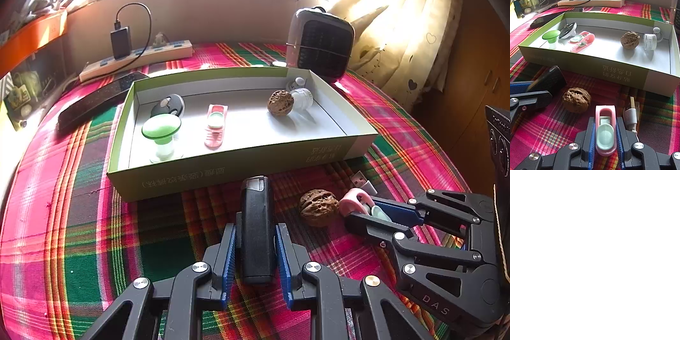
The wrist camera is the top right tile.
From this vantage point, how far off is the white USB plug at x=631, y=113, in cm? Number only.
11.7
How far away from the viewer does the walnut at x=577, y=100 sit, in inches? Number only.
4.7
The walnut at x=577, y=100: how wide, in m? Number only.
0.029
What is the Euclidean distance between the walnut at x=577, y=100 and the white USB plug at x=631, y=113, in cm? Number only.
5.2
